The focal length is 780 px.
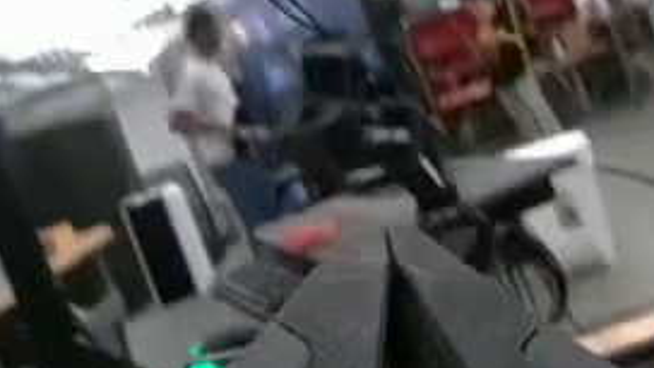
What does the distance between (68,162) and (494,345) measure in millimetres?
3661

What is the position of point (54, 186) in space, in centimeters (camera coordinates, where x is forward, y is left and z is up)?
(349.9, 124.1, -0.8)

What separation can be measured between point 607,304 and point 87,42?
9.256 ft

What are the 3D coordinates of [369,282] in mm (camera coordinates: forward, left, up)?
(86, -4, -11)

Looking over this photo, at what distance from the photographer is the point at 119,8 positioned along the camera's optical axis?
13.277 ft

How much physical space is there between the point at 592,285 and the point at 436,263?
3.376 m

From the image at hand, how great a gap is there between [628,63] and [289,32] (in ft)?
13.571

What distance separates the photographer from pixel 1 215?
0.759m

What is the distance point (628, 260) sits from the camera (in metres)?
3.395

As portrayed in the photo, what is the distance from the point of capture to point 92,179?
356.3 cm

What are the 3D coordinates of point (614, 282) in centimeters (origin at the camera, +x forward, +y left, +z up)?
(321.9, -116.3, -39.5)

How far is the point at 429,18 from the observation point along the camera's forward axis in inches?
194.58

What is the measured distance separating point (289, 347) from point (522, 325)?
0.022 meters

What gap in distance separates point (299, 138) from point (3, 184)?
30.2 cm

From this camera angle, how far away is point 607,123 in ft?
17.037

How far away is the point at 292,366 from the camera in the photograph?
6.7 centimetres

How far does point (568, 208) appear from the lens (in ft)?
11.216

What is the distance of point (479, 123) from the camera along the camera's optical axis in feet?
16.551
